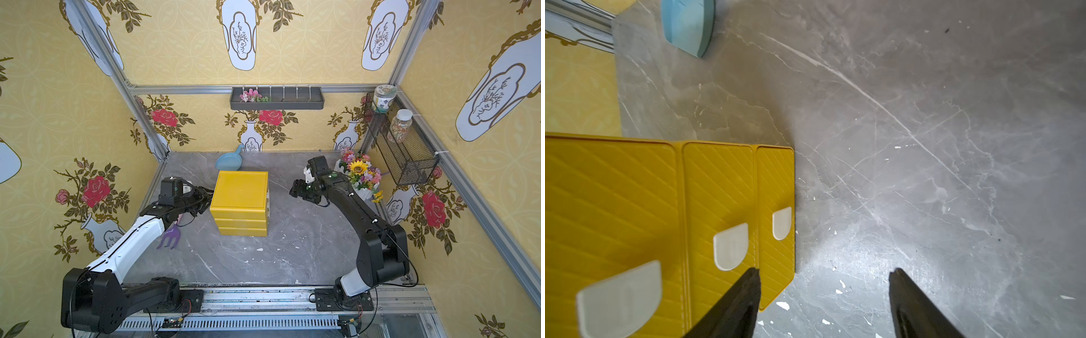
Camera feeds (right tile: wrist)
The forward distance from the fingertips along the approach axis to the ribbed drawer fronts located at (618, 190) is 3.7 cm.
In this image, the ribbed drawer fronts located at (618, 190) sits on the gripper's left.
